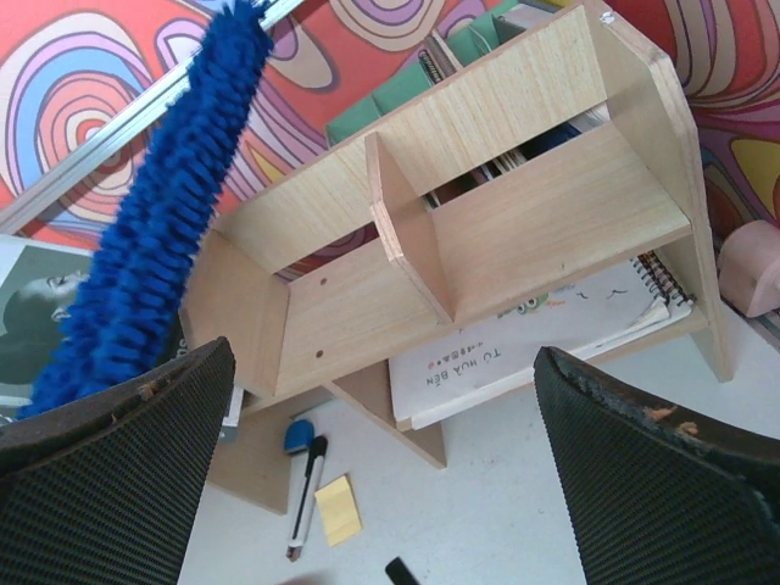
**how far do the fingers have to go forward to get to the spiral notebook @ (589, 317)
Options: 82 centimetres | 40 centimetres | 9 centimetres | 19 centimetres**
19 centimetres

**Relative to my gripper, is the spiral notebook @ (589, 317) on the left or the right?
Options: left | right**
right

